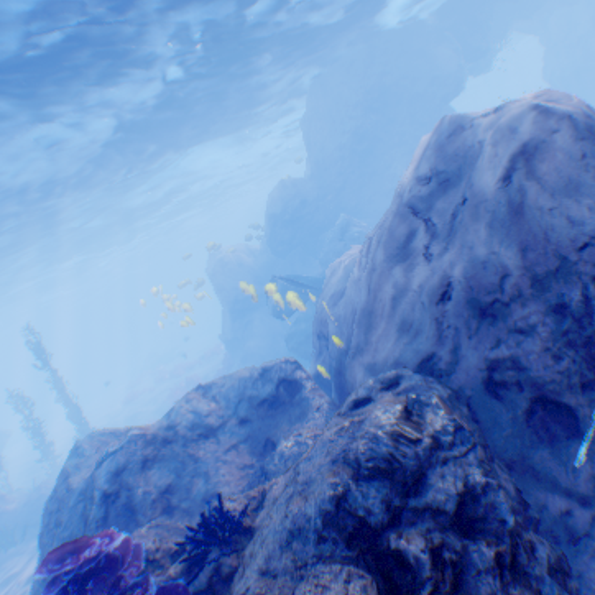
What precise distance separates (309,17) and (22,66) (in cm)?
1117

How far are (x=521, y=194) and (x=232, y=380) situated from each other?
6234 mm

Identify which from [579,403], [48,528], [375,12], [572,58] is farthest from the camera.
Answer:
[572,58]

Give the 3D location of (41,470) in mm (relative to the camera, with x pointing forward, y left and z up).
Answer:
(32729, 15190, -10097)

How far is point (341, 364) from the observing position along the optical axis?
8609mm

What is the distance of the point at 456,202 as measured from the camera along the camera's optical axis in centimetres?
588

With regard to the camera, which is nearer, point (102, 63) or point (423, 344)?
point (423, 344)

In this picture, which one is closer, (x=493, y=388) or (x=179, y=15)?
(x=493, y=388)

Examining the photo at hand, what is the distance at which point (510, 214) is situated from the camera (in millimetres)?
4717

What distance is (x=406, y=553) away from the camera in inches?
123

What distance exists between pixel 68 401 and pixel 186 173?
1684 centimetres

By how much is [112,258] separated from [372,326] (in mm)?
57857

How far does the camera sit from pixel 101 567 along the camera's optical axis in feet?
15.1

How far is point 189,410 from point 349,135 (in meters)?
22.2

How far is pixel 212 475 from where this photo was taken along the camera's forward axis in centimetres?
771

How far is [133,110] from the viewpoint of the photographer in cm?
2049

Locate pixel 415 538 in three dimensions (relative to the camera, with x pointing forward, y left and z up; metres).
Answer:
(3.20, -0.69, -1.38)

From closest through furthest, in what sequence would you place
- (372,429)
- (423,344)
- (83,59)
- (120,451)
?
(372,429), (423,344), (120,451), (83,59)

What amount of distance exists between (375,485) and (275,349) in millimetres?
24144

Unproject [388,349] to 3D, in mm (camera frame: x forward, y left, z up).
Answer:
(5968, -1027, -546)

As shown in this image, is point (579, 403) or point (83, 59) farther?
point (83, 59)

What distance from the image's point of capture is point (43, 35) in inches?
504

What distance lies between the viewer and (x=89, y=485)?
315 inches
